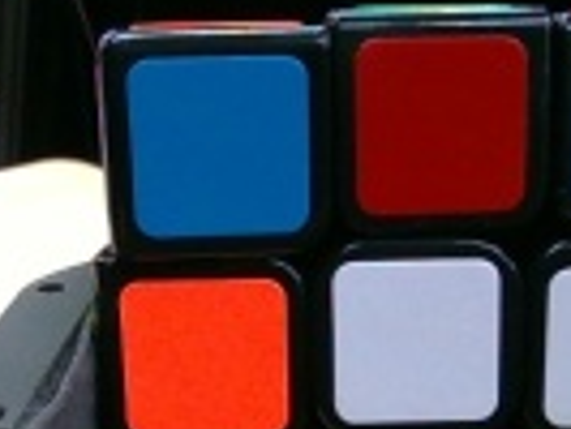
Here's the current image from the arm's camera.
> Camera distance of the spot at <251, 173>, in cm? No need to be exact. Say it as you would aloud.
Nine centimetres.
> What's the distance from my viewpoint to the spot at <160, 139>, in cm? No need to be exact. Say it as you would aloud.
Nine centimetres.
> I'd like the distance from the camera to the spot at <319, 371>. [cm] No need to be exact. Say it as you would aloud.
Nine centimetres.
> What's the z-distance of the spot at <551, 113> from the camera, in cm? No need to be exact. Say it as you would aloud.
Nine centimetres.
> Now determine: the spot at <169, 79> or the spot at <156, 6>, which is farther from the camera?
The spot at <156, 6>.
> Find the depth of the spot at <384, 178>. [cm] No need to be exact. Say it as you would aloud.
Nine centimetres.
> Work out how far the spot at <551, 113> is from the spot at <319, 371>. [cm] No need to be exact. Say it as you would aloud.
Three centimetres.
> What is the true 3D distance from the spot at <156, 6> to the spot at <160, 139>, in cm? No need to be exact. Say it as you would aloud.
One hundred fifty-one centimetres.
